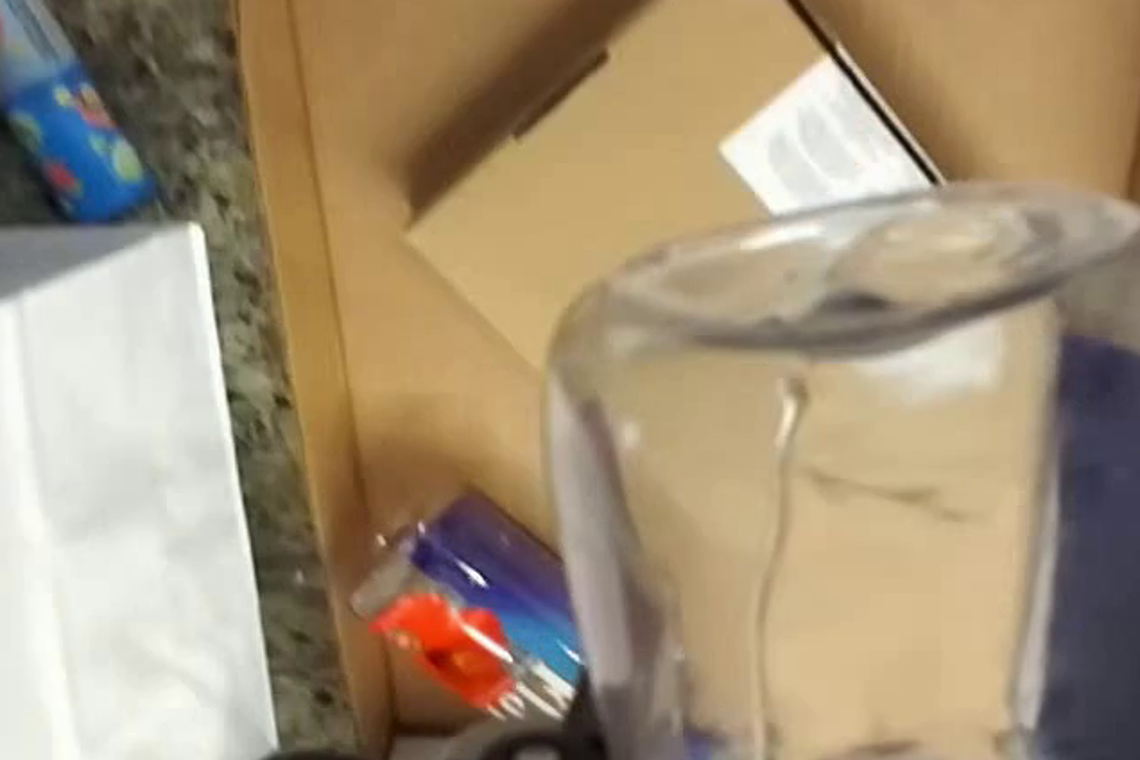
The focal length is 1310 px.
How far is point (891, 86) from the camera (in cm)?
48.2
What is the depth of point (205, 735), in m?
0.520
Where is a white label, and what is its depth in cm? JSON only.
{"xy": [812, 153], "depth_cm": 47.1}
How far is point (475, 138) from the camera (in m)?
0.500
